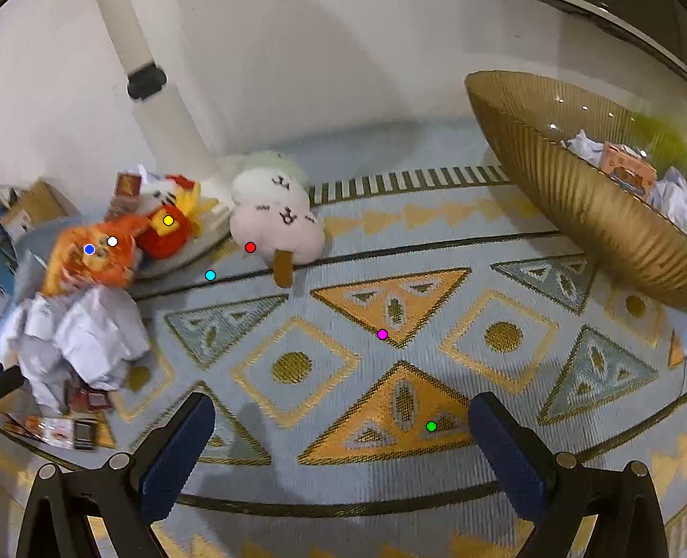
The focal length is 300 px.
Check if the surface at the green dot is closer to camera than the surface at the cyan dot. yes
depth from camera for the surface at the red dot approx. 14.1 cm
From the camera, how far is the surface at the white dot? approx. 12.2 cm
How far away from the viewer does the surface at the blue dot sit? approx. 11.4 cm
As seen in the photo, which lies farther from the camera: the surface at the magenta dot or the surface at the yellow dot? the surface at the yellow dot
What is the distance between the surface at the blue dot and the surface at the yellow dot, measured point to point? approx. 5.0 cm
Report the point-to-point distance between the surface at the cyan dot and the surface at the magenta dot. approx. 10.4 cm
